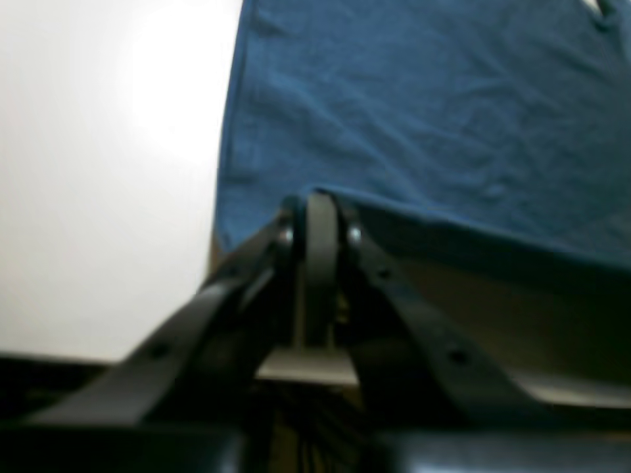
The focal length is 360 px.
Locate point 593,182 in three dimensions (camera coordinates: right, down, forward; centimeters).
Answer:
(29.2, -5.7, 37.9)

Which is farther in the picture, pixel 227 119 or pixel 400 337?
pixel 227 119

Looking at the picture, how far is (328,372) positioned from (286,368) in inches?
1.18

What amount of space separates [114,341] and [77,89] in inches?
5.72

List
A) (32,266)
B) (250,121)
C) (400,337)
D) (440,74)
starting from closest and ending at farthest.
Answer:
(400,337), (32,266), (250,121), (440,74)

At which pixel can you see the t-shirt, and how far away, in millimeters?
(458, 125), 313 millimeters

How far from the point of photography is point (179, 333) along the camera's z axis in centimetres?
6.7

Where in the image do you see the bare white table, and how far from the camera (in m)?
(44,163), 0.192 m

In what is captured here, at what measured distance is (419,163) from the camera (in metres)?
0.29

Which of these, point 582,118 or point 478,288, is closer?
point 478,288

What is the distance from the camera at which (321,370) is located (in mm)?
237

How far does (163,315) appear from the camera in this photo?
8.12 inches

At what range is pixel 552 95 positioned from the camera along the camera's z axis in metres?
0.37

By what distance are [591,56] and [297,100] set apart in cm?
38.0

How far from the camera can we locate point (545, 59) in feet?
1.23

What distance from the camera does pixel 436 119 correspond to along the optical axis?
0.30 m

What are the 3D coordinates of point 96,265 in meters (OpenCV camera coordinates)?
(-0.122, 0.016, 0.196)

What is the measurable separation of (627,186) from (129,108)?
500mm

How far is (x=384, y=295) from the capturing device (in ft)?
0.26
